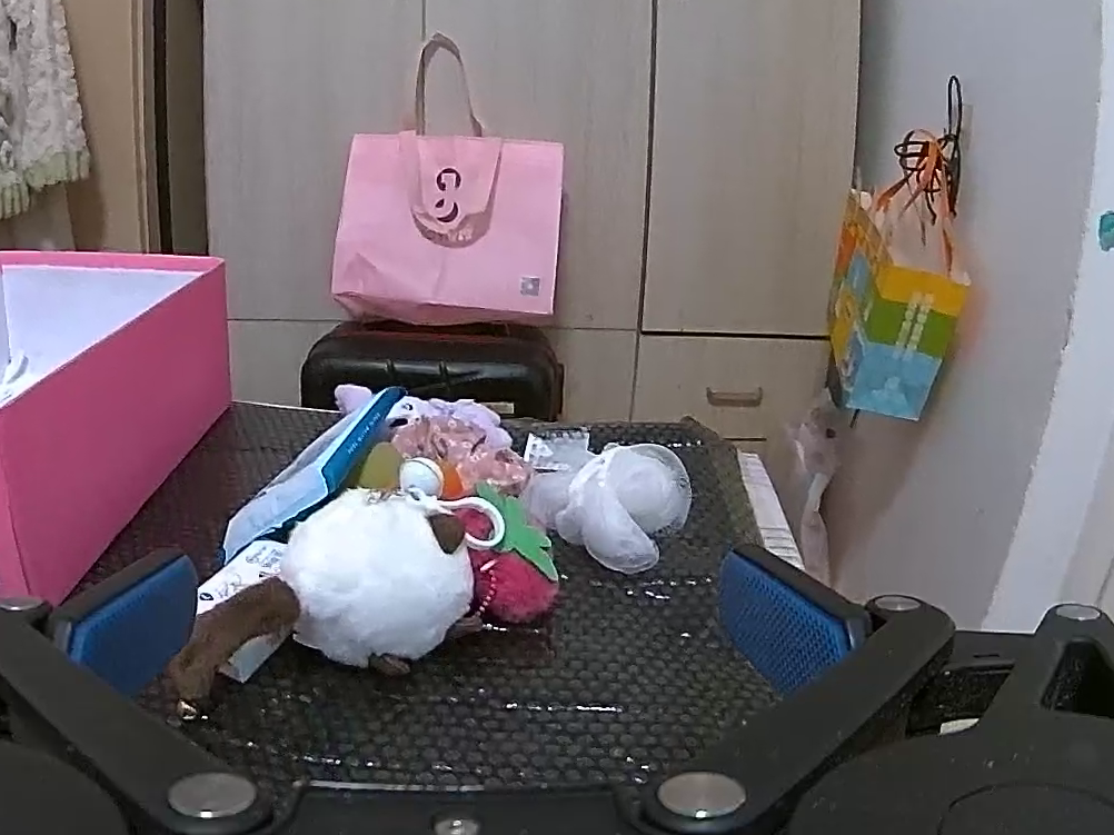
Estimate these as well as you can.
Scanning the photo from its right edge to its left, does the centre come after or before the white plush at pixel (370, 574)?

before

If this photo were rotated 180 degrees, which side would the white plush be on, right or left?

right

